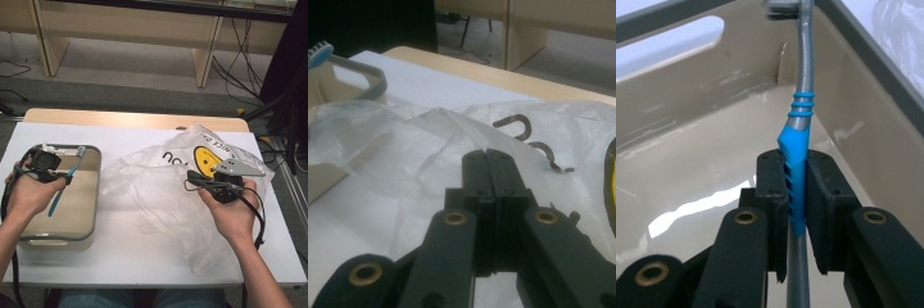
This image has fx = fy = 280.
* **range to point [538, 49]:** 2.145 m.
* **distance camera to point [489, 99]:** 0.444 m.
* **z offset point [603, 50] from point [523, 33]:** 0.323 m.
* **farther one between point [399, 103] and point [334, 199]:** Point [399, 103].
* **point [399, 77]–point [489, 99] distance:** 0.186 m.
